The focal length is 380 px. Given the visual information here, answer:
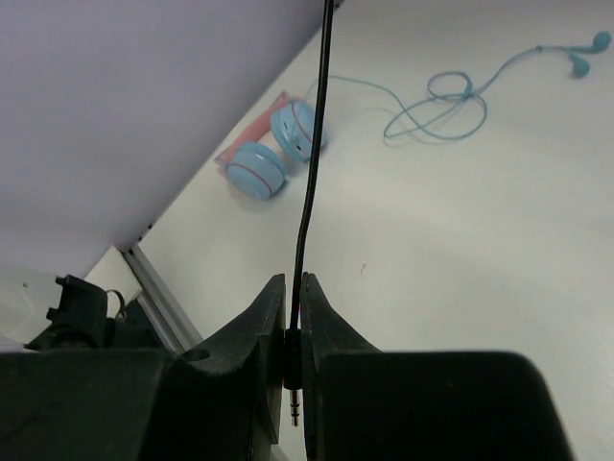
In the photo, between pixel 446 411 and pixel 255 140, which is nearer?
pixel 446 411

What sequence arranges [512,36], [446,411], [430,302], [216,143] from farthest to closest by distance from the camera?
[216,143] > [512,36] > [430,302] > [446,411]

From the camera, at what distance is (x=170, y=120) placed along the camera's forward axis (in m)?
0.711

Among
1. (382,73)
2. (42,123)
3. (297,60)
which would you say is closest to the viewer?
(382,73)

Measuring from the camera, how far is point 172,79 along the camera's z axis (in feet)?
2.250

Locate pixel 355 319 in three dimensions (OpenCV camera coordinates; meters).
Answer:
(0.046, 0.086, 0.378)

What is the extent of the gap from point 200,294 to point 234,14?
52.9 centimetres

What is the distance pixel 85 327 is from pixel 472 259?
1.361 ft

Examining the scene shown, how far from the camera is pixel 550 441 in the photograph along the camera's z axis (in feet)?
0.097

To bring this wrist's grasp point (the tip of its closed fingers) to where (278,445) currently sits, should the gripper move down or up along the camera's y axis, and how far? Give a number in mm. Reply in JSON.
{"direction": "down", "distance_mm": 27}

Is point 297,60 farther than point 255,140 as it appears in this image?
Yes

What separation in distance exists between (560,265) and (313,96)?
456mm

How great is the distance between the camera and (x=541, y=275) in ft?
1.010

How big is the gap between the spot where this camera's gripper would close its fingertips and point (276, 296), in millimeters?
35

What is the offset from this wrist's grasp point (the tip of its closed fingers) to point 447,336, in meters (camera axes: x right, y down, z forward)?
(0.124, 0.069, 0.174)

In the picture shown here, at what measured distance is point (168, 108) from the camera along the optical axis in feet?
2.300

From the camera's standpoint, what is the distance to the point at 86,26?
58.6cm

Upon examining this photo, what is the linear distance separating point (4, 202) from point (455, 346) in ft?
2.281

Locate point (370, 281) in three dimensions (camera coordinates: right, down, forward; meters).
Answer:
(0.064, 0.050, 0.391)

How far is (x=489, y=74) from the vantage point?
44.9cm

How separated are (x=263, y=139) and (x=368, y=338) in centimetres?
40.0

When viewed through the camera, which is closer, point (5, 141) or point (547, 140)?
point (547, 140)

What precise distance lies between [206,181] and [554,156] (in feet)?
1.716

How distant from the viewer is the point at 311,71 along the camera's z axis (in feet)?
2.212

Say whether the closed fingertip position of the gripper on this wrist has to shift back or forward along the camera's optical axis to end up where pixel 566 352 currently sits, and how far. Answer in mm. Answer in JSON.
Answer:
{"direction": "forward", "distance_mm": 123}

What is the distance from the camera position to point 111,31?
1.991 ft

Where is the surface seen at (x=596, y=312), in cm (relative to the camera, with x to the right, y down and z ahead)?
(21.1, 5.8, 27.5)
